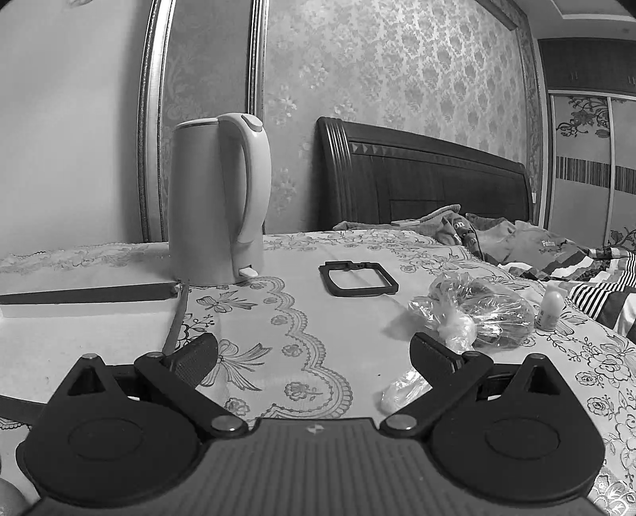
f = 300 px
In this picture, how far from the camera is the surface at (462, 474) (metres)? 0.038
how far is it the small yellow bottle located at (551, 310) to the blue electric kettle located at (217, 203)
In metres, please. 0.433
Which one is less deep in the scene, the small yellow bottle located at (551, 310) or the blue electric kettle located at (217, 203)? small yellow bottle
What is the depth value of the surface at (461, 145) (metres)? 1.386
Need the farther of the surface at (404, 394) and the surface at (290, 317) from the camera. surface at (290, 317)
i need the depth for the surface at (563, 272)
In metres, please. 0.919
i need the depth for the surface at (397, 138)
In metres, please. 1.162
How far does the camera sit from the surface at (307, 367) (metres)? 0.235
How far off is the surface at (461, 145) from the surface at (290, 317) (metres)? 1.527
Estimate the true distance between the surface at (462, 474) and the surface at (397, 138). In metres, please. 1.306
